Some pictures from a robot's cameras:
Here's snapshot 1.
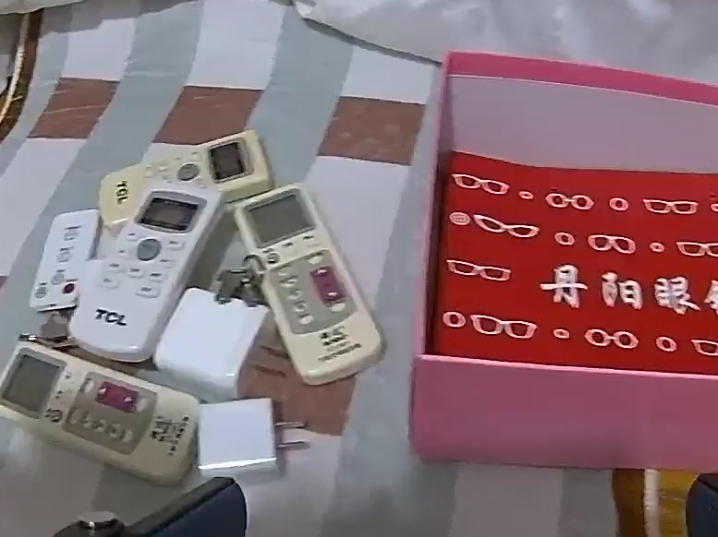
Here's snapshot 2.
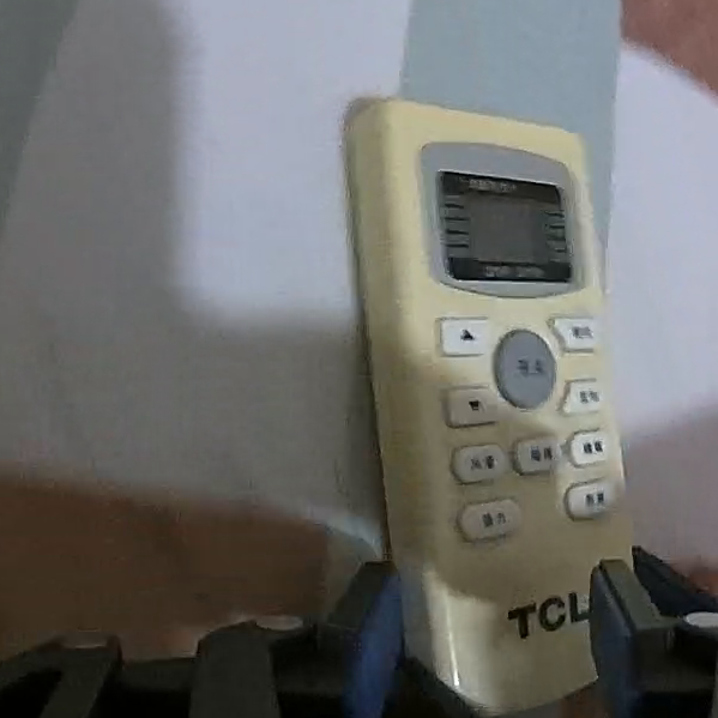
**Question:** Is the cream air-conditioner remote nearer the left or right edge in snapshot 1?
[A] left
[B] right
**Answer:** A

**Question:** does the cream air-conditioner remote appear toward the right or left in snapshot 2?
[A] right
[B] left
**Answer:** A

